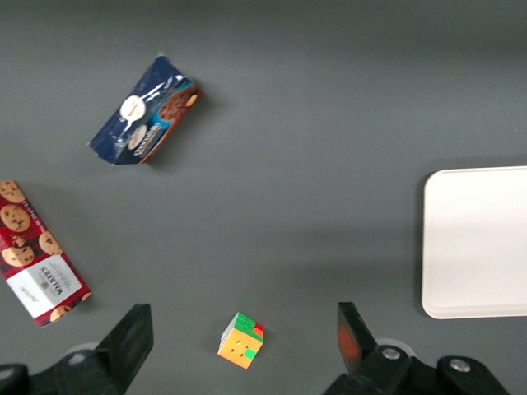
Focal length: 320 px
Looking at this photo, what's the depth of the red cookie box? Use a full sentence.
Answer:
From the lens, the red cookie box is about 508 millimeters away.
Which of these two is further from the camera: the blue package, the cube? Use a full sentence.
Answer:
Given the blue package and the cube, the farther one from the lens is the cube.
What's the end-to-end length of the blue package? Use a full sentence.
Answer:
Measured end to end, the blue package is approximately 154 millimeters.
